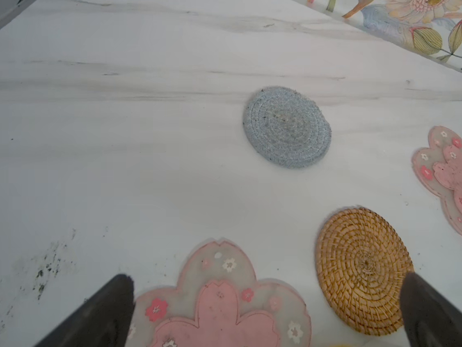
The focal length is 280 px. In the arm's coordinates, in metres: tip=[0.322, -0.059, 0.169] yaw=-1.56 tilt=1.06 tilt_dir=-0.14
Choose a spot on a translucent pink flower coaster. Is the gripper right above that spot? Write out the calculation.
Translucent pink flower coaster: at (218, 324)
Where the gripper would land: (215, 312)
Offset right in the image: about 0.003 m
Offset up in the image: about -0.007 m
Image right, in the arm's axes = (cos(yaw), sin(yaw)) = (cos(-1.56), sin(-1.56)) = (0.011, -1.000)
Image up, in the arm's axes = (-sin(yaw), cos(yaw)) = (1.000, 0.011)
Move = offset right * image right + offset up * image up = 0.003 * (0.011, -1.000) + (-0.007) * (1.000, 0.011) = (-0.007, -0.003) m
Target = tip + move = (0.322, -0.059) + (-0.007, -0.003) = (0.315, -0.062) m
Length of the move = sqrt((-0.007)^2 + (-0.003)^2) = 0.008 m
Lined up (within 0.02 m)? 0.008 < 0.02, so yes
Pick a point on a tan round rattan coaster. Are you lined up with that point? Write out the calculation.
Tan round rattan coaster: at (362, 269)
Where the gripper would land: (215, 312)
Offset right in the image: about 0.140 m
Offset up in the image: about 0.034 m
Image right, in the arm's axes = (cos(yaw), sin(yaw)) = (cos(-1.56), sin(-1.56)) = (0.011, -1.000)
Image up, in the arm's axes = (-sin(yaw), cos(yaw)) = (1.000, 0.011)
Move = offset right * image right + offset up * image up = 0.140 * (0.011, -1.000) + 0.034 * (1.000, 0.011) = (0.036, -0.140) m
Target = tip + move = (0.322, -0.059) + (0.036, -0.140) = (0.358, -0.199) m
Length of the move = sqrt(0.036^2 + (-0.140)^2) = 0.145 m
Lined up (within 0.02 m)? 0.145 >= 0.02, so no
